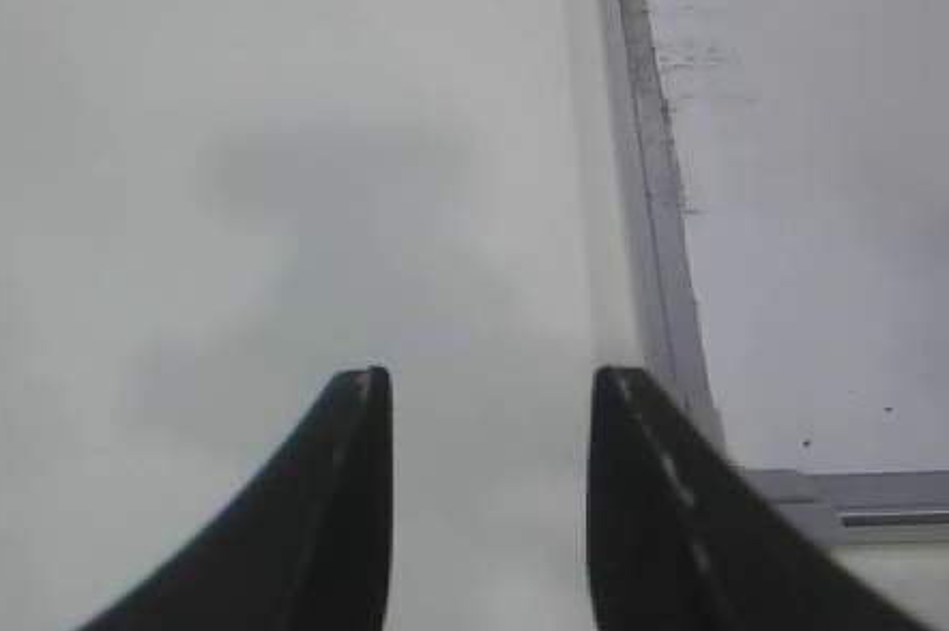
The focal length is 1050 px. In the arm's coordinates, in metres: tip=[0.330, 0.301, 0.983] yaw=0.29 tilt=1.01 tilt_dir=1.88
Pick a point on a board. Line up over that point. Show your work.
Board: at (900, 222)
Going straight down, the gripper lands: below the image
Offset right in the image: about 0.135 m
Offset up in the image: about 0.152 m
Image right, in the arm's axes = (cos(yaw), sin(yaw)) = (cos(0.29), sin(0.29)) = (0.958, 0.286)
Image up, in the arm's axes = (-sin(yaw), cos(yaw)) = (-0.286, 0.958)
Move = offset right * image right + offset up * image up = 0.135 * (0.958, 0.286) + 0.152 * (-0.286, 0.958) = (0.086, 0.184) m
Target = tip + move = (0.330, 0.301) + (0.086, 0.184) = (0.416, 0.485) m
Length of the move = sqrt(0.086^2 + 0.184^2) = 0.203 m
Lined up before the move (within 0.02 m)? 0.203 >= 0.02, so no
